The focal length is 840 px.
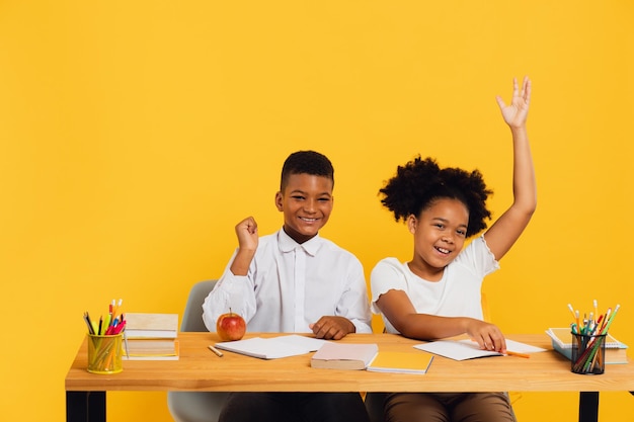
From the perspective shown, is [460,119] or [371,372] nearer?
[371,372]

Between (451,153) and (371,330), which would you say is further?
(451,153)

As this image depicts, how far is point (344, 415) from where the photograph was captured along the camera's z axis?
236 cm

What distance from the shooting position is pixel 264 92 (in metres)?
3.91

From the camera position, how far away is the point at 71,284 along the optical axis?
3914mm

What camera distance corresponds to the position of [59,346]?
3.95 metres

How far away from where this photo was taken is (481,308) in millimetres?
3072

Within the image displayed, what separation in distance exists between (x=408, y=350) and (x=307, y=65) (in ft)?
6.22

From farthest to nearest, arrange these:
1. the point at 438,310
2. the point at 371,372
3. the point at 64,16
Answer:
the point at 64,16, the point at 438,310, the point at 371,372

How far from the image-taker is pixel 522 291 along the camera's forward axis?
13.2 ft

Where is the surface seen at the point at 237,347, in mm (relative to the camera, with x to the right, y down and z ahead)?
(-222, 381, 2348)

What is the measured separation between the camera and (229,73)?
3.90 meters

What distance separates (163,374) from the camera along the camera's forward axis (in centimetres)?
206

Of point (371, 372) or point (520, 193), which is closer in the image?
point (371, 372)

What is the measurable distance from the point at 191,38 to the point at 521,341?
215cm

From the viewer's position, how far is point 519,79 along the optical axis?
395 cm

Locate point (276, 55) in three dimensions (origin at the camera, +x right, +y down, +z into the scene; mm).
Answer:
(-186, -725, 3916)

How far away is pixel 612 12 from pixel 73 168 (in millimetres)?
2621

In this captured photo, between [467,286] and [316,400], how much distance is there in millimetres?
803

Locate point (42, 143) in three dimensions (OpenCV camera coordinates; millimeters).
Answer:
(-1265, -312, 3875)

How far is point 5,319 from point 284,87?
1.69 m

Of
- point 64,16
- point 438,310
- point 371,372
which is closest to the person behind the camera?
point 371,372

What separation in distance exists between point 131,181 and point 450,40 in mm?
1623
